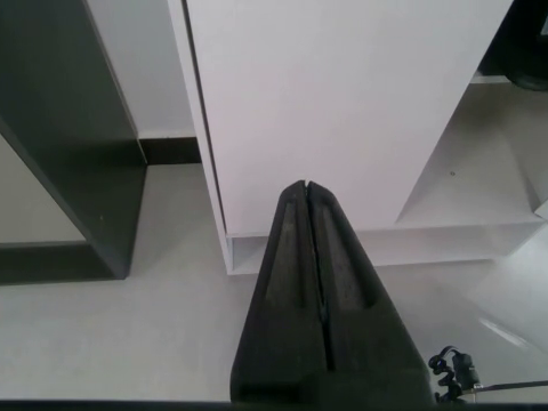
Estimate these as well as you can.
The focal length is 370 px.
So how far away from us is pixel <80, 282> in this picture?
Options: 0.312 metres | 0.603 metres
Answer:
0.603 metres
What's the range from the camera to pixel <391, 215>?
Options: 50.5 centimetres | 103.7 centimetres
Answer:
50.5 centimetres
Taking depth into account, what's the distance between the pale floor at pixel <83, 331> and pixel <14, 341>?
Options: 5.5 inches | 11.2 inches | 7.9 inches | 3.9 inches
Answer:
3.9 inches
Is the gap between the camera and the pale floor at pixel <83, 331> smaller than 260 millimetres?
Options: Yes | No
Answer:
No
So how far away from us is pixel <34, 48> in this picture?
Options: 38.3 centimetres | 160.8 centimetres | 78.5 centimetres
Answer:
38.3 centimetres
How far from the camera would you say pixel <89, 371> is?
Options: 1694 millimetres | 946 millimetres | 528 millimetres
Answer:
528 millimetres
